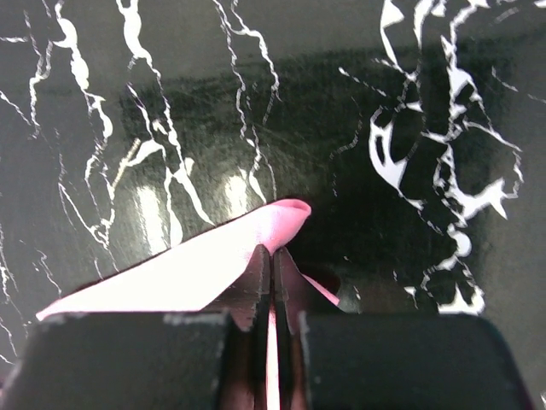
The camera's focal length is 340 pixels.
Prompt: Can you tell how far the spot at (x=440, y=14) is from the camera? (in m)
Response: 0.109

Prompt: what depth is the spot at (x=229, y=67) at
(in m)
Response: 0.133

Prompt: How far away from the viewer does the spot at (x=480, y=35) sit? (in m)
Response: 0.108

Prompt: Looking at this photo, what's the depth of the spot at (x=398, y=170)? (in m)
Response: 0.128

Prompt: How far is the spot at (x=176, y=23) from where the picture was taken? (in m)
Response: 0.133

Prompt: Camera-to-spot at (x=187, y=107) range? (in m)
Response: 0.143

